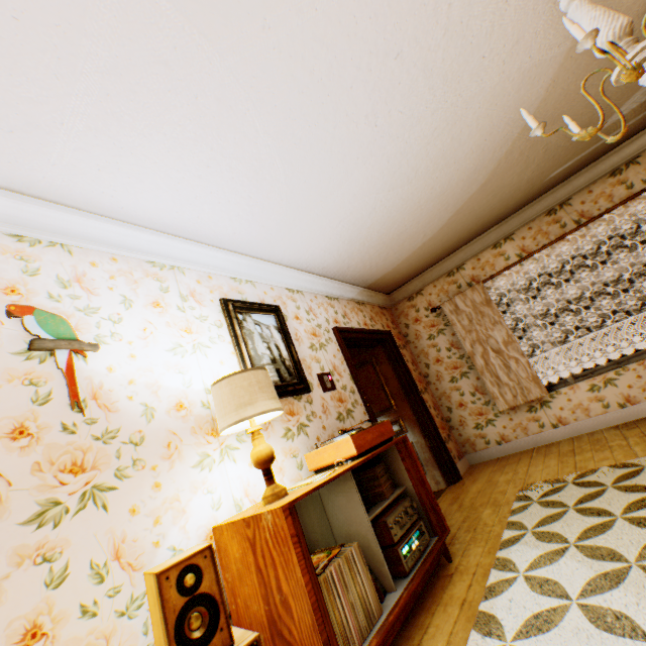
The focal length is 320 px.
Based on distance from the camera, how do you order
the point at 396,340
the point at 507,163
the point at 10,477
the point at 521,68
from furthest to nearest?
the point at 396,340, the point at 507,163, the point at 521,68, the point at 10,477

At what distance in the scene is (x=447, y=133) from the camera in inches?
114

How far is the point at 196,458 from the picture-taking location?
6.88 feet

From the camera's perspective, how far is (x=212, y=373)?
2.51 meters

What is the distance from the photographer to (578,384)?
4477mm

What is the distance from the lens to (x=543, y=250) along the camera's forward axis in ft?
15.7

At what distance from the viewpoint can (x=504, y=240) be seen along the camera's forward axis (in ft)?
16.8

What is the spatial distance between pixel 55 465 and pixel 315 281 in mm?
3263

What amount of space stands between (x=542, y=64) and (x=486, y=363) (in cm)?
378

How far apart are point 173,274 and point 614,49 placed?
294 centimetres

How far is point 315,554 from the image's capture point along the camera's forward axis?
6.54 feet

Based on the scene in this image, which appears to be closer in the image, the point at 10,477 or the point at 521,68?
the point at 10,477

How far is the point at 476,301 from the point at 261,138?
4.23m

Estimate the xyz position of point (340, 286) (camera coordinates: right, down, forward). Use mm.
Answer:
(263, -549, 4812)

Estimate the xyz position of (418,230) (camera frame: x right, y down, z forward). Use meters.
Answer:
(1.28, -1.24, 4.33)

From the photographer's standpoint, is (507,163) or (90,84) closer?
(90,84)

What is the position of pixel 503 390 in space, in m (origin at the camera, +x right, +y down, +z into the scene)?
(2.75, 1.03, 4.93)

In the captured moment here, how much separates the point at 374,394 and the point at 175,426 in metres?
3.65

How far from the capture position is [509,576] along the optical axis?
2010mm

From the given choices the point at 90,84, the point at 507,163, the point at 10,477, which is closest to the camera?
the point at 10,477

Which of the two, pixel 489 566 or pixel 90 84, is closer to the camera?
pixel 90 84

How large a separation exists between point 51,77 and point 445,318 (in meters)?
5.41

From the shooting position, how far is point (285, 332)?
3.37 meters
